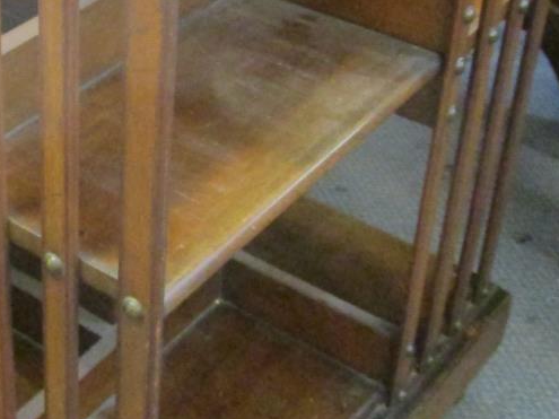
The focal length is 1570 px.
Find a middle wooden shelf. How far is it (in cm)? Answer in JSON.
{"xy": [223, 131], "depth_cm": 112.3}
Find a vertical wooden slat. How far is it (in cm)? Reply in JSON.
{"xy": [147, 199], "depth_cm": 93.8}
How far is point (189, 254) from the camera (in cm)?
100.2
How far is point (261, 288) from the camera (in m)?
1.441
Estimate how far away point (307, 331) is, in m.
1.423
